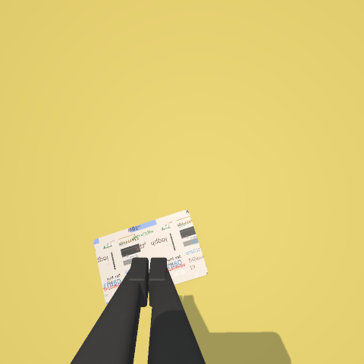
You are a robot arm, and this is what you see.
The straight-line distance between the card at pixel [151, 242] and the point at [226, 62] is 18 centimeters.
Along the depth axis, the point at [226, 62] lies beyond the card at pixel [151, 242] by 4 centimeters.
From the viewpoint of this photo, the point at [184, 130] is 25 centimeters away.
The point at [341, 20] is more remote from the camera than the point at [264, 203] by 4 centimeters.
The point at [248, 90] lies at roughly 25 centimeters from the camera.
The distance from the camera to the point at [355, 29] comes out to 25 centimeters.
